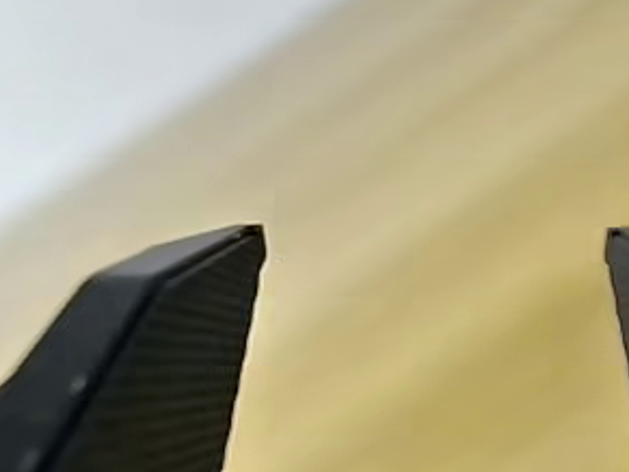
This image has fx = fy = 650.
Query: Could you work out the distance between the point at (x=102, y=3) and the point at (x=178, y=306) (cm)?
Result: around 58.8 centimeters
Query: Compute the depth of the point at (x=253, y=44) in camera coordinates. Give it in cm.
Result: around 62.1 centimeters
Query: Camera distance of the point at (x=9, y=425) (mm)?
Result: around 61 millimeters
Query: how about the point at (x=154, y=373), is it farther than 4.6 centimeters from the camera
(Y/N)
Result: Y
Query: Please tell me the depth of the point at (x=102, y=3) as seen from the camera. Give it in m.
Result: around 0.598 meters
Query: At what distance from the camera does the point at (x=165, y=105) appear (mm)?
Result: around 644 millimeters
